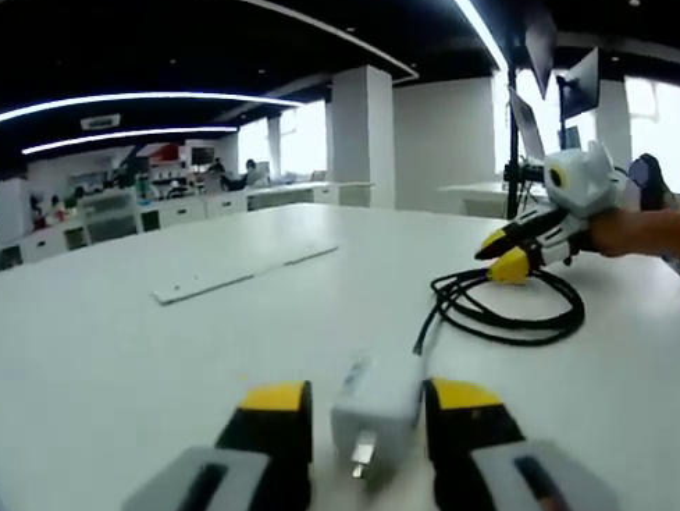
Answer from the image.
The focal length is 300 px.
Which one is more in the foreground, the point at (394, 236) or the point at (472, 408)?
The point at (472, 408), I think.
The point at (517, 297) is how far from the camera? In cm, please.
I'd say 26.3 cm.
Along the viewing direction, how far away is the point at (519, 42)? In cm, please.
Estimated at 48.6 cm.
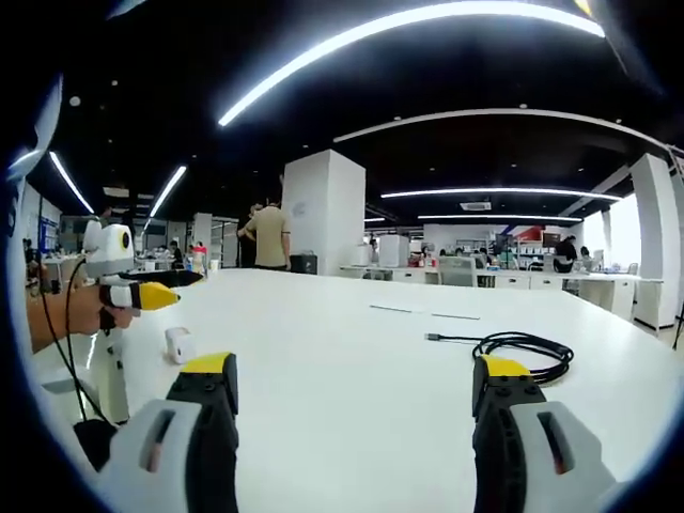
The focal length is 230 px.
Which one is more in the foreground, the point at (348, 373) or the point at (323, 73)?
The point at (348, 373), I think.
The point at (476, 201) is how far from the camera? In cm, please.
I'd say 483.2 cm.
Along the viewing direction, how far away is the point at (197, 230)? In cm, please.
Estimated at 540.3 cm.
